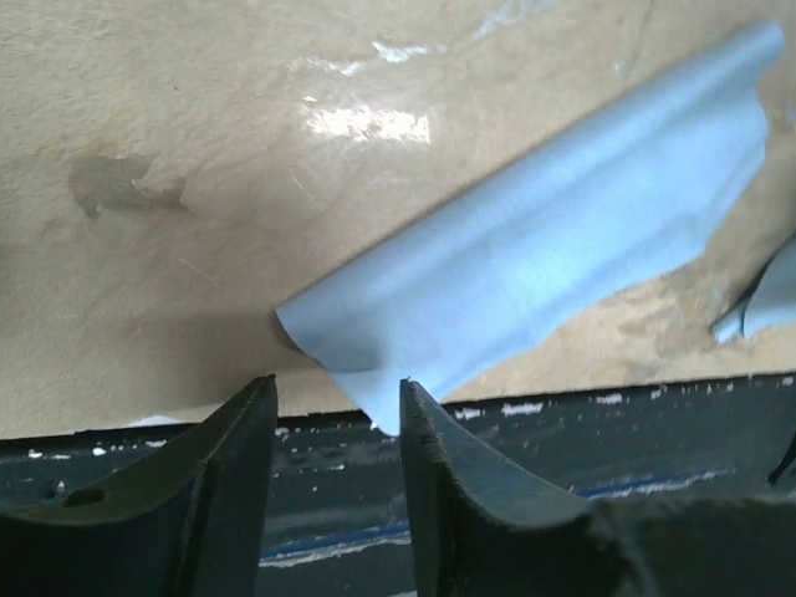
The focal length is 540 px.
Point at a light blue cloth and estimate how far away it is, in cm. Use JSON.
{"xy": [564, 243], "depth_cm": 15.3}
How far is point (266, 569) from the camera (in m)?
0.194
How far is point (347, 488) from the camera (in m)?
0.187
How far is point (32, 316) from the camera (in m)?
0.117
